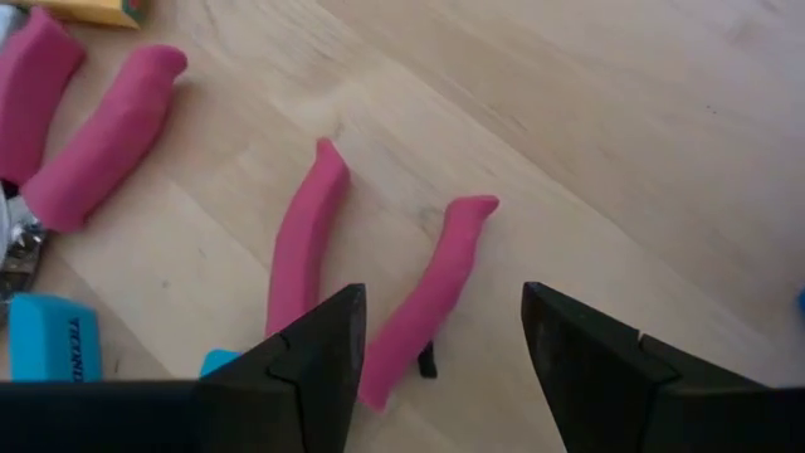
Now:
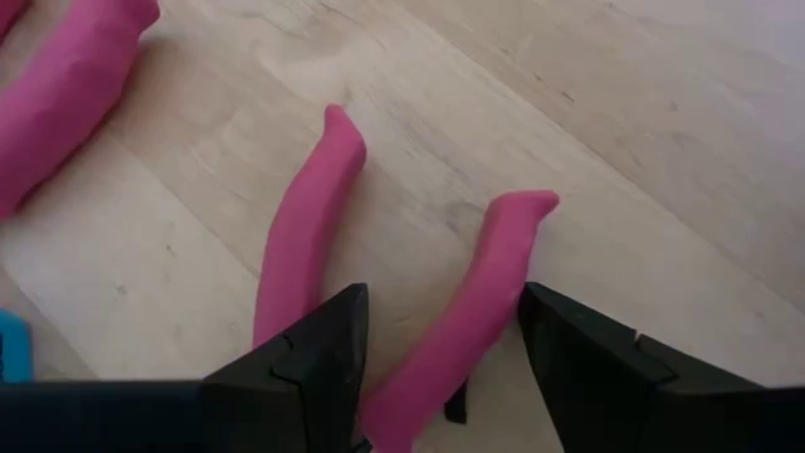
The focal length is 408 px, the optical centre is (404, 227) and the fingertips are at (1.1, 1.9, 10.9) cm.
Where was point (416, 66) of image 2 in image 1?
[395, 101]
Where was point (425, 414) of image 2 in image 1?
[399, 372]
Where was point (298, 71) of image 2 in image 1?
[300, 107]
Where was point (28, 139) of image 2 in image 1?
[95, 170]
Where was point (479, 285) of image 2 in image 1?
[439, 270]
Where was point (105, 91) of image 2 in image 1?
[148, 129]
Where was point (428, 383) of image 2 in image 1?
[400, 350]
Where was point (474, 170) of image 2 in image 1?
[439, 181]
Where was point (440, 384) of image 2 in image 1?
[409, 350]
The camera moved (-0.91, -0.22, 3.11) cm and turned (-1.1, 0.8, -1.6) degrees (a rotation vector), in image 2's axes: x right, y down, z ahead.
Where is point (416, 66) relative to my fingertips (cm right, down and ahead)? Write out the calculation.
In image 1: (395, 101)
Lens distortion: small
Without the rotation = (395, 101) rotated by (1.1, -0.8, 1.6) degrees = (393, 92)
Shift in y = 92 - 66 = 26 px
Pixels from centre = 92 - 227 = -135 px
Depth = (focal length × move down - pixels from centre × move ahead) / shift = (408 × (-0.22) - (-135) × 3.11) / 26 = (-89.76 - (-419.85)) / 26 = 330.09 / 26 = 12.7 cm
Right of the camera = (x - centre x) × depth / focal length = (416 - 404) × 12.7 / 408 = 0.4 cm
Down from the camera = (y - centre y) × depth / focal length = (66 - 227) × 12.7 / 408 = -5.0 cm
Offset = (right, down, depth) - fingertips = (0.4, -5.0, 12.7) - (1.1, 1.9, 10.9) = (-0.7, -6.9, 1.8) cm
Between the fingers? no
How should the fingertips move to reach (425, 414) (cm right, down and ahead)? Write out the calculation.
In image 1: (399, 372)
Lens distortion: small
Without the rotation = (399, 372) rotated by (1.1, -0.8, 1.6) degrees = (389, 363)
Shift in y = 363 - 414 = -51 px
Pixels from centre = 363 - 227 = 136 px
Depth = (focal length × move down - pixels from centre × move ahead) / shift = (408 × (-0.22) - 136 × 3.11) / (-51) = (-89.76 - 422.96) / (-51) = -512.72 / (-51) = 10.1 cm
Right of the camera = (x - centre x) × depth / focal length = (425 - 404) × 10.1 / 408 = 0.5 cm
Down from the camera = (y - centre y) × depth / focal length = (414 - 227) × 10.1 / 408 = 4.6 cm
Offset = (right, down, depth) - fingertips = (0.5, 4.6, 10.1) - (1.1, 1.9, 10.9) = (-0.6, 2.7, -0.8) cm
Between the fingers? no
